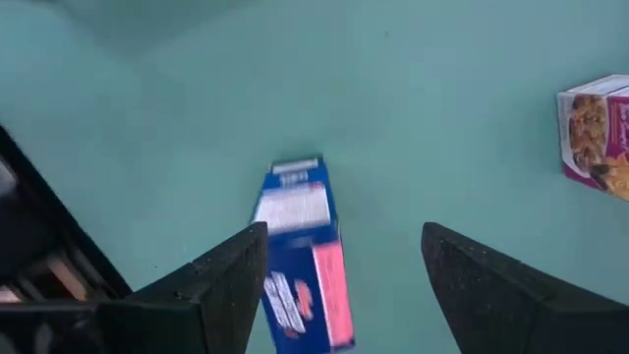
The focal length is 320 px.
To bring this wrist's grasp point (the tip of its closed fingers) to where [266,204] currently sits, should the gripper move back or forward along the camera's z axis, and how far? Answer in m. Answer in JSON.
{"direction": "forward", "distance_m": 0.066}

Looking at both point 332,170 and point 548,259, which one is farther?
point 548,259

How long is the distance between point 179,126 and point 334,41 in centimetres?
12.6

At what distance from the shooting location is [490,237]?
0.281m

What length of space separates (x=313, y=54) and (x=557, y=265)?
295 millimetres

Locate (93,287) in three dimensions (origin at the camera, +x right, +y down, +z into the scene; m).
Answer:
(-0.181, 0.087, 0.255)

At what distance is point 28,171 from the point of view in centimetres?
23.0

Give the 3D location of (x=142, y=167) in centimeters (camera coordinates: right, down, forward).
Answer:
(-13.3, -0.9, 24.0)

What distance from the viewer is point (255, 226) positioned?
0.102m

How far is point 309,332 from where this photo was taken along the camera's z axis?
149mm

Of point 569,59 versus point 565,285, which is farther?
point 569,59

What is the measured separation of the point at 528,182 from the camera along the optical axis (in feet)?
0.871

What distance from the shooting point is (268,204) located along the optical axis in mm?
175

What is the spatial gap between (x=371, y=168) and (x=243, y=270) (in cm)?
18.5

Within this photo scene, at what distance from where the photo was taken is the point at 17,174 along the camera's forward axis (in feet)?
0.739

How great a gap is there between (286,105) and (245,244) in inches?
6.40

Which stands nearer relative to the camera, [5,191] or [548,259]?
[5,191]

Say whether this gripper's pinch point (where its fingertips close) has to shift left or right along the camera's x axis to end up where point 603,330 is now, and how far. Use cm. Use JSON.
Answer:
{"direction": "right", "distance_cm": 3.2}

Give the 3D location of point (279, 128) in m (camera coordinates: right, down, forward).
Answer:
(-0.028, -0.038, 0.236)

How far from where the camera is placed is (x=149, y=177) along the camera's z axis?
0.242 meters

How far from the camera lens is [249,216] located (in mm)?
259

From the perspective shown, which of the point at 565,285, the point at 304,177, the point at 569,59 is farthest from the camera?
the point at 569,59

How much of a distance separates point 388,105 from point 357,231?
4.19 inches

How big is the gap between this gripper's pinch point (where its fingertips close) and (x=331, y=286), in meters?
0.044

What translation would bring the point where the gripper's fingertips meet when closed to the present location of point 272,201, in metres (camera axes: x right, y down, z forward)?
(-0.035, -0.007, 0.068)

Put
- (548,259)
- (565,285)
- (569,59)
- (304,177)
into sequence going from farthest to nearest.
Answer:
(548,259), (569,59), (304,177), (565,285)

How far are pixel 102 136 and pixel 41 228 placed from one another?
8.0cm
